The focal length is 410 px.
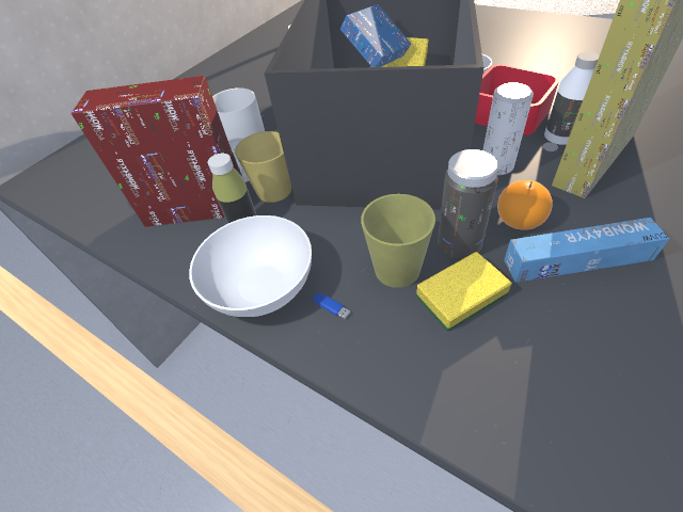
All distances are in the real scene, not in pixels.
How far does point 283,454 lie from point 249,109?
2.961 feet

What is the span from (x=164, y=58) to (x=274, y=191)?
0.582 m

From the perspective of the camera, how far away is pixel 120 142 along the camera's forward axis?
0.557 meters

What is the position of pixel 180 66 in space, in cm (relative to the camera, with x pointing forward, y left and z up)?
(103.1, 40.1, 47.3)

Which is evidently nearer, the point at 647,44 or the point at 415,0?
the point at 647,44

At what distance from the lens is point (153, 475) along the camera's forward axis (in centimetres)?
113.7

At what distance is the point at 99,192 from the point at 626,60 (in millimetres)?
824

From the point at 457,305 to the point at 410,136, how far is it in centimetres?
22.9

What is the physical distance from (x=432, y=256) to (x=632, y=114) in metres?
0.338

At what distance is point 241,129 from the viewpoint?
0.756 meters

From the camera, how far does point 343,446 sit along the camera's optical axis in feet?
3.729

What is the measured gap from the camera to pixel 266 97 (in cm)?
91.8

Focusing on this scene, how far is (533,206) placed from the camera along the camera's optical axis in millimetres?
546

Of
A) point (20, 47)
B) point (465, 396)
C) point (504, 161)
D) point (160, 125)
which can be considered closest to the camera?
point (465, 396)

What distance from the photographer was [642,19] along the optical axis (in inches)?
17.56

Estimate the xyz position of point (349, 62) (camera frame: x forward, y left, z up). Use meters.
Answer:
(0.860, -0.017, 0.403)

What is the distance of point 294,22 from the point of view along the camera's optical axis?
60.6 cm

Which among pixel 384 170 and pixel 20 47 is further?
pixel 20 47

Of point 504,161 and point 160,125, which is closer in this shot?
point 160,125

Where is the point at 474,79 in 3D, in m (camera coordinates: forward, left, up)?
(0.477, -0.153, 0.204)

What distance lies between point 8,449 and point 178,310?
2.026 ft

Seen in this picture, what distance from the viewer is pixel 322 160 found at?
1.964 ft

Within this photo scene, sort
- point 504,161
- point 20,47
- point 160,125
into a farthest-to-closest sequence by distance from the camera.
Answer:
point 20,47 > point 504,161 > point 160,125
